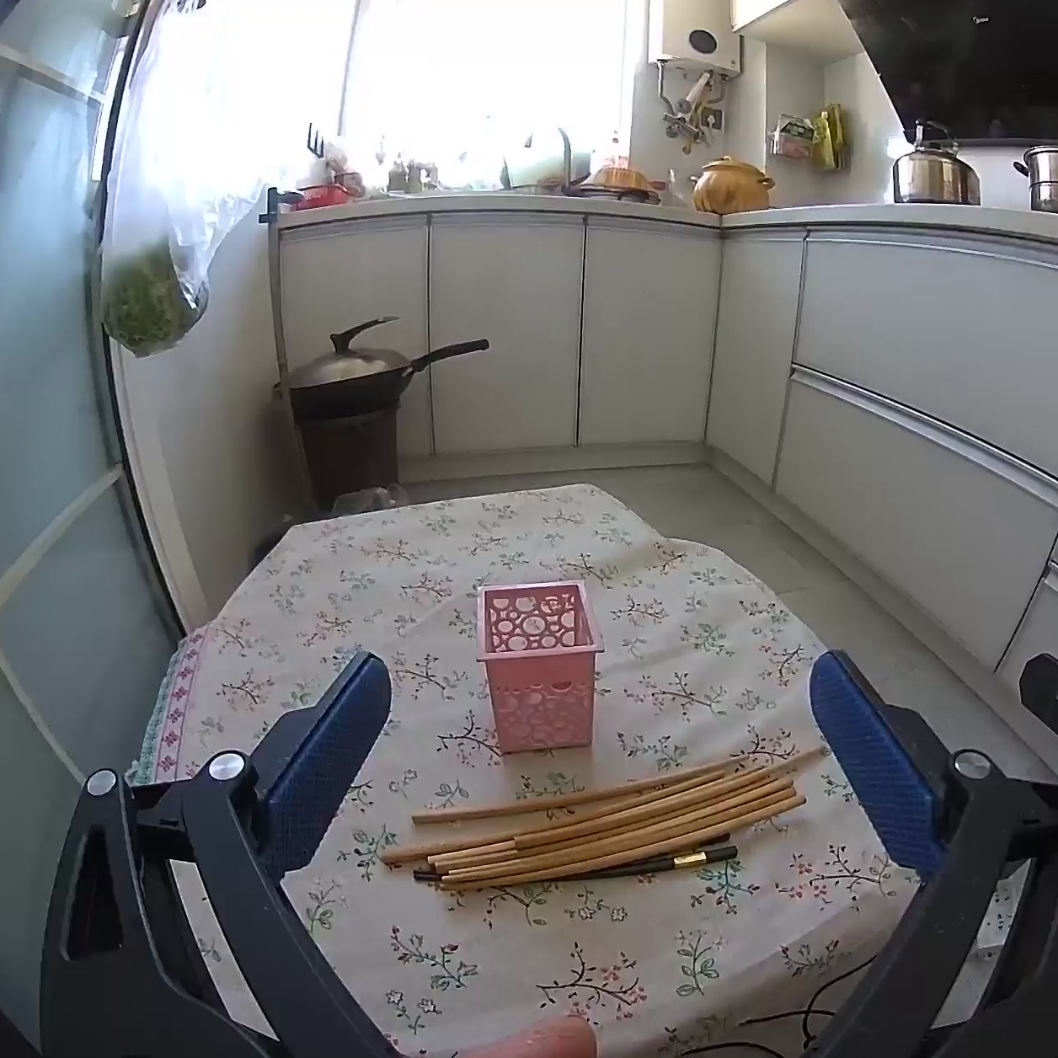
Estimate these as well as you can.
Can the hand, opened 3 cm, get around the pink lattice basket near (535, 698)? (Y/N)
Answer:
N
